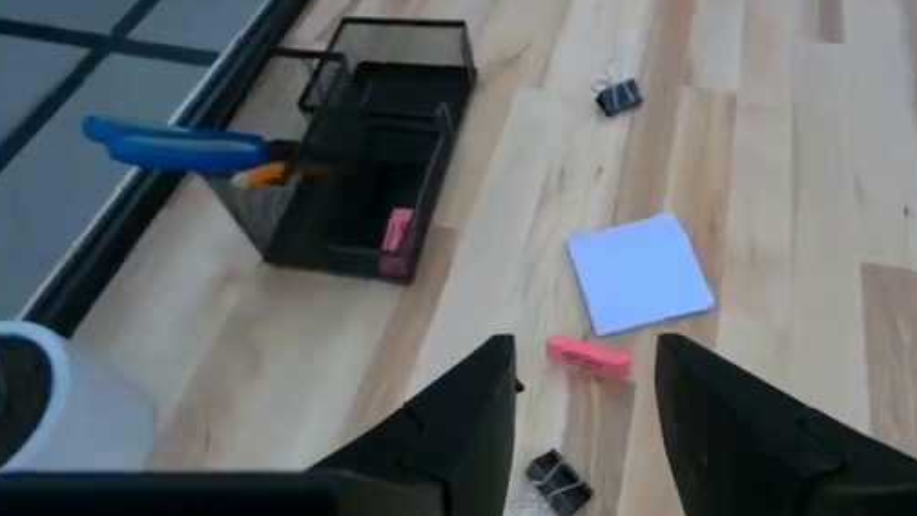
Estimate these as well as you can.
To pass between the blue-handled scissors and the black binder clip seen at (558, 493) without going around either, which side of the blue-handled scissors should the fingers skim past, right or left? right
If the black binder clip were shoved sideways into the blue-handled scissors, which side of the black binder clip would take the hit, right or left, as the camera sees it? left
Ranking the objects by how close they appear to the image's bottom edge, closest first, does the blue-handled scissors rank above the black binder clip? no
